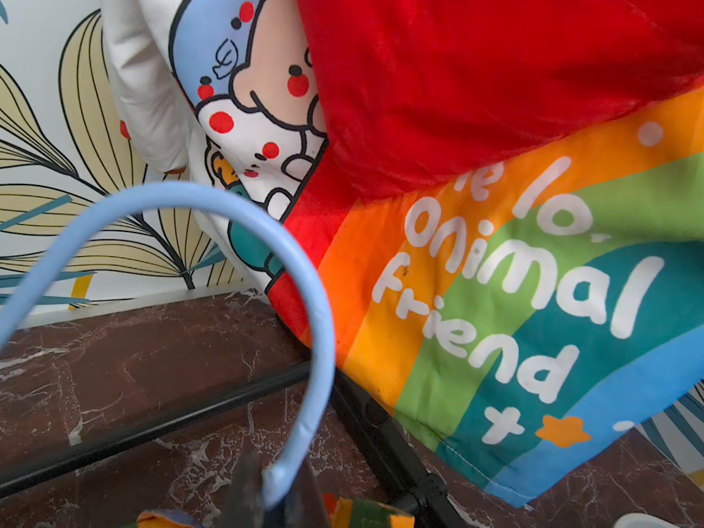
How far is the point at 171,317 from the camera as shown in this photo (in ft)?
1.709

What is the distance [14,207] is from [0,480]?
0.854 feet

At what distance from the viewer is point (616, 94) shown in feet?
0.508

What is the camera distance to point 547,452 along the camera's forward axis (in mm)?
242

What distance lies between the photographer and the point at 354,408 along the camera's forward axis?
0.475 m

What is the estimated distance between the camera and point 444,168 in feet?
0.671

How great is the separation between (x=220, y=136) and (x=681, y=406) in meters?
0.692

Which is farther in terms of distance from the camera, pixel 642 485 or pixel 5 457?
pixel 642 485

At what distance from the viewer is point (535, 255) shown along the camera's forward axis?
21.2 cm

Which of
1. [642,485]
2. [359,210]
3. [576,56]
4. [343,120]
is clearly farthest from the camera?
[642,485]

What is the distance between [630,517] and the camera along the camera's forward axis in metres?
0.436

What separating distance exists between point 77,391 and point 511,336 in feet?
1.408

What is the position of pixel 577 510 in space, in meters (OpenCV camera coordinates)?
(0.227, 0.239, 0.504)

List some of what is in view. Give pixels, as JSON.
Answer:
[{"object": "light-blue hanger", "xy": [183, 194]}]

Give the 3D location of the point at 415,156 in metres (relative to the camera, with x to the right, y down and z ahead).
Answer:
(0.028, -0.048, 0.197)

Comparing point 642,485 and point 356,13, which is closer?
point 356,13

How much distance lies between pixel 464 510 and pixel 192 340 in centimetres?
34.3

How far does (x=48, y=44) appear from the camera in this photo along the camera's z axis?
0.332 metres
